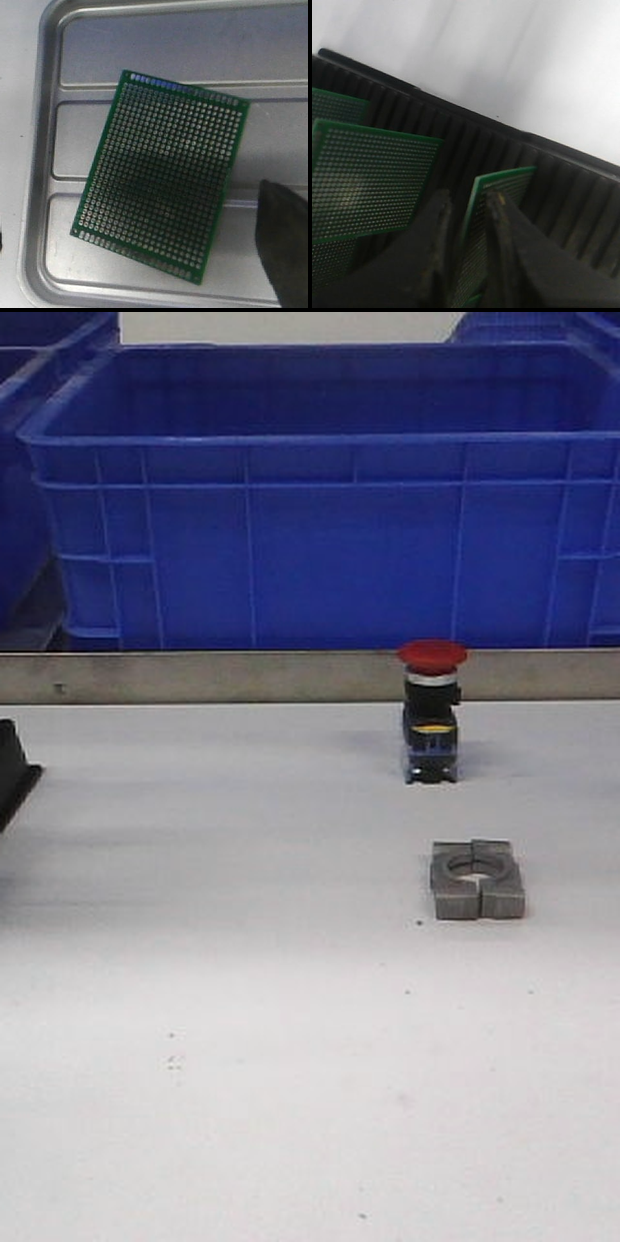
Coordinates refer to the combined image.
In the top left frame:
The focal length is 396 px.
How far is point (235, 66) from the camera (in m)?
0.18
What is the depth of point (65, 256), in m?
0.18
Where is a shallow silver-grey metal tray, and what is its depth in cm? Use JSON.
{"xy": [46, 167], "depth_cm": 19.1}
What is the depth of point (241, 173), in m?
0.17
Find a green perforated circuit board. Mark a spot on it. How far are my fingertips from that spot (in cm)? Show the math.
Where the fingertips would meet: pixel (130, 218), depth ≈ 11.7 cm
Green perforated circuit board: pixel (161, 174), depth ≈ 17.9 cm
Forward = object depth - fingertip depth = 17.9 - 11.7 = 6.2 cm
Right of the fingertips ≈ 1.6 cm
Down from the fingertips ≈ -0.3 cm
Distance = √(forward² + right² + down²) = √(6.2² + 1.6² + (-0.3)²) = 6.4 cm
